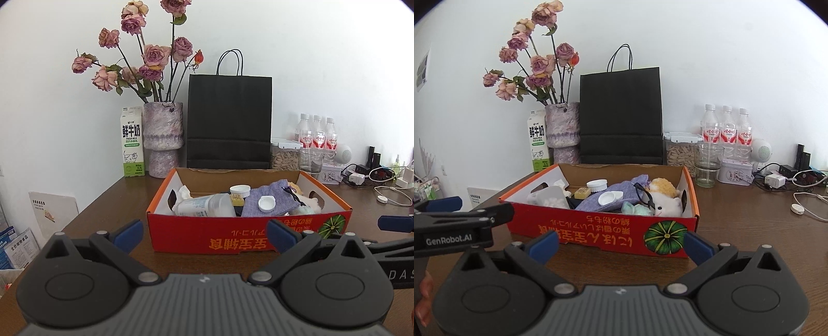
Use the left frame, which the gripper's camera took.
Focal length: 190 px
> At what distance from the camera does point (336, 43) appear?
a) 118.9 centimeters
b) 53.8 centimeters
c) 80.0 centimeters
b
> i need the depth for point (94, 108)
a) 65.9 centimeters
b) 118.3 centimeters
a
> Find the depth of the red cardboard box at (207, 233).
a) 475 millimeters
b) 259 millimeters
b
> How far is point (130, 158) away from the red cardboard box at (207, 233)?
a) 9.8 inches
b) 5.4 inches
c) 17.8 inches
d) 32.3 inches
c
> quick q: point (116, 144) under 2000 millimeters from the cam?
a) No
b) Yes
b
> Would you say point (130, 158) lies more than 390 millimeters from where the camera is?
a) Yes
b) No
a
